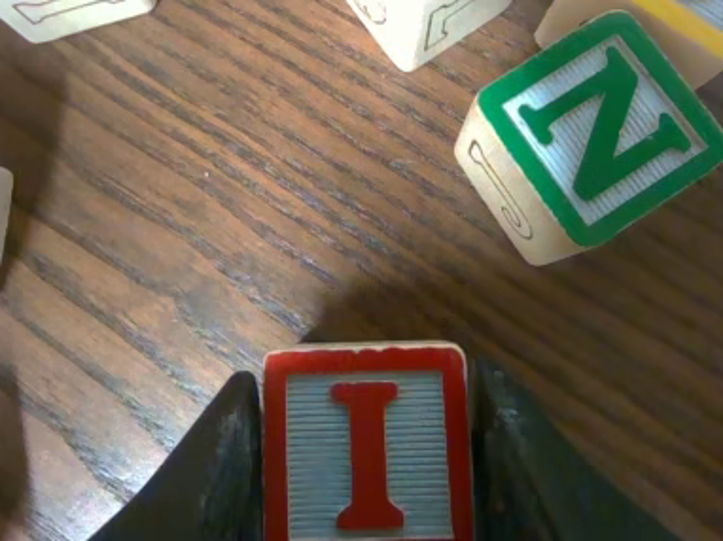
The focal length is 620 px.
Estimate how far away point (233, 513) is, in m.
0.07
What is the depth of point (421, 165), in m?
0.12
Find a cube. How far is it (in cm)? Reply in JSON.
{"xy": [366, 407], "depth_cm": 8.5}
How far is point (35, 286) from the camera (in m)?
0.12
